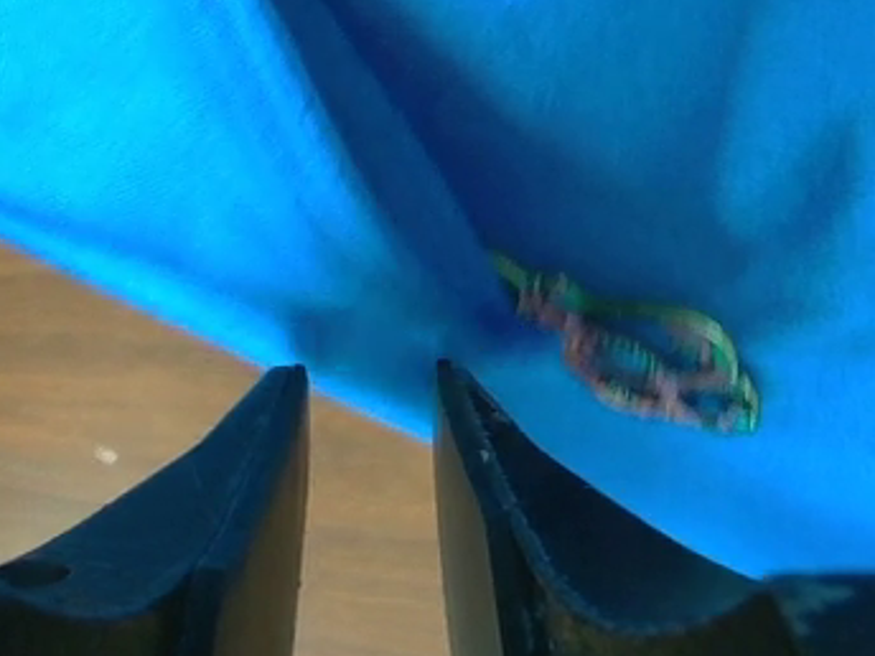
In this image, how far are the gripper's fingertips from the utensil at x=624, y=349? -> 0.04 m.
